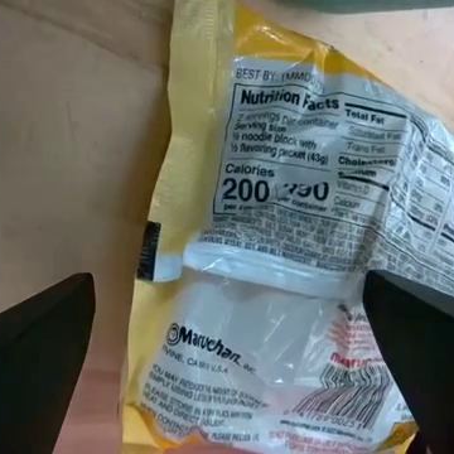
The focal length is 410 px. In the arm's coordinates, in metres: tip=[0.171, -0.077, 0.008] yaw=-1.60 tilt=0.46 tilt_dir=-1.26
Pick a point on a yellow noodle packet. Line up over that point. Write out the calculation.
Yellow noodle packet: pixel (305, 240)
Where the gripper would land: (240, 294)
Error right in the image ≈ 0.014 m
Error up in the image ≈ 0.015 m
Image right, in the arm's axes = (cos(yaw), sin(yaw)) = (cos(-1.60), sin(-1.60)) = (-0.029, -1.000)
Image up, in the arm's axes = (-sin(yaw), cos(yaw)) = (1.000, -0.029)
Move = error right * image right + error up * image up = 0.014 * (-0.029, -1.000) + 0.015 * (1.000, -0.029) = (0.015, -0.014) m
New position = tip + move = (0.171, -0.077) + (0.015, -0.014) = (0.186, -0.091) m
Length of the move = sqrt(0.015^2 + (-0.014)^2) = 0.021 m
Lined up already (within 0.02 m)? 0.021 >= 0.02, so no
